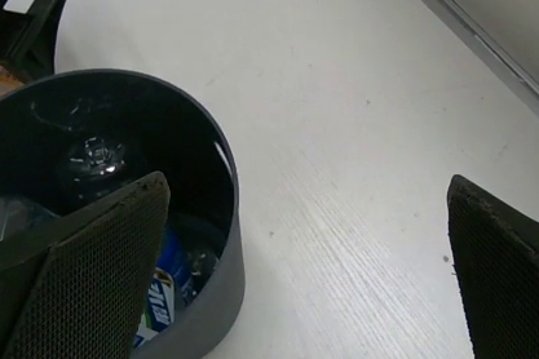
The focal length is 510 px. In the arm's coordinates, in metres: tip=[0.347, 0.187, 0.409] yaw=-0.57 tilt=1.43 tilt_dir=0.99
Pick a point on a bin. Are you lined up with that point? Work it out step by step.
Bin: at (9, 149)
Going straight down, the gripper lands at: (293, 356)
Error right in the picture ≈ -0.203 m
Error up in the picture ≈ 0.103 m
Picture right, in the arm's axes = (cos(yaw), sin(yaw)) = (cos(-0.57), sin(-0.57)) = (0.842, -0.540)
Picture up, in the arm's axes = (-sin(yaw), cos(yaw)) = (0.540, 0.842)
Move = error right × picture right + error up × picture up = -0.203 × (0.842, -0.540) + 0.103 × (0.540, 0.842) = (-0.115, 0.196) m
Target = tip + move = (0.347, 0.187) + (-0.115, 0.196) = (0.232, 0.383) m
Distance to move = √((-0.115)² + 0.196²) = 0.227 m
Lined up (within 0.02 m)? 0.227 ≥ 0.02, so no
